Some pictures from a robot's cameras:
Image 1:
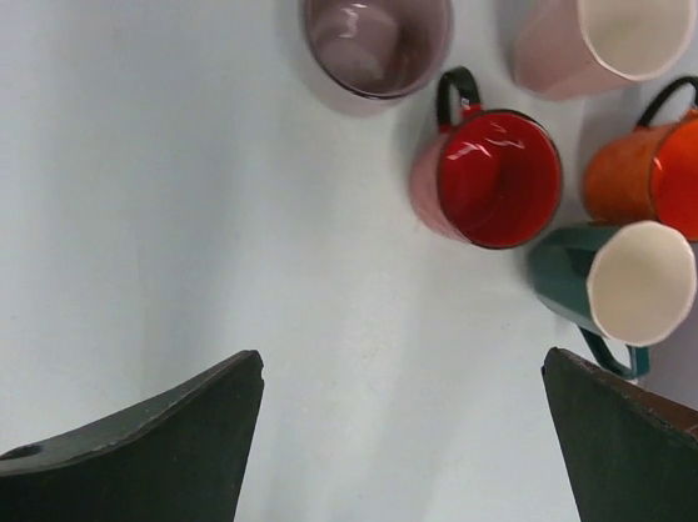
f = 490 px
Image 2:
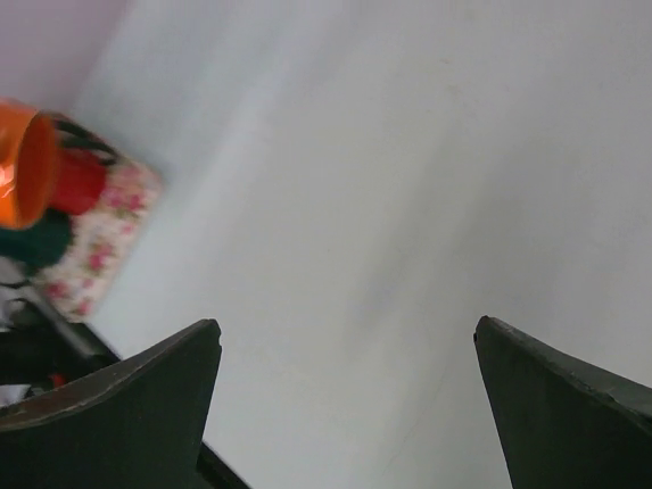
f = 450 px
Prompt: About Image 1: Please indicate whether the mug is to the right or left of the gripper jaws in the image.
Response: right

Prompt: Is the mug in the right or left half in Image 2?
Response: left

